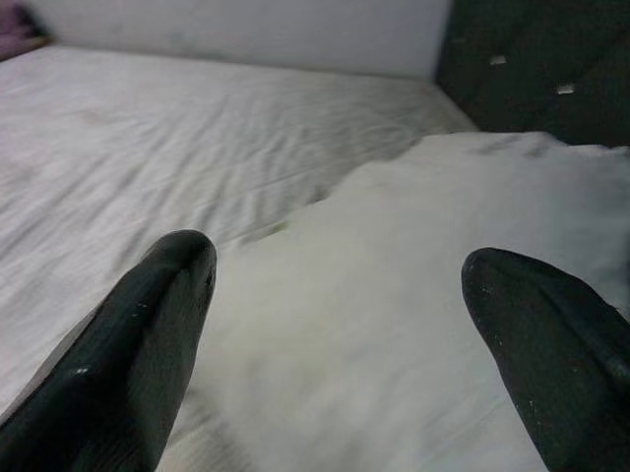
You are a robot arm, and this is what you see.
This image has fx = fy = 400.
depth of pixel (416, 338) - 24.3 centimeters
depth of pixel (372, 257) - 29.7 centimeters
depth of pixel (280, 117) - 93.4 centimeters
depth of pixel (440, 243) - 30.2 centimeters
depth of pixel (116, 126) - 80.8 centimeters
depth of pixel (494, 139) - 51.0 centimeters
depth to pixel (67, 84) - 98.2 centimeters
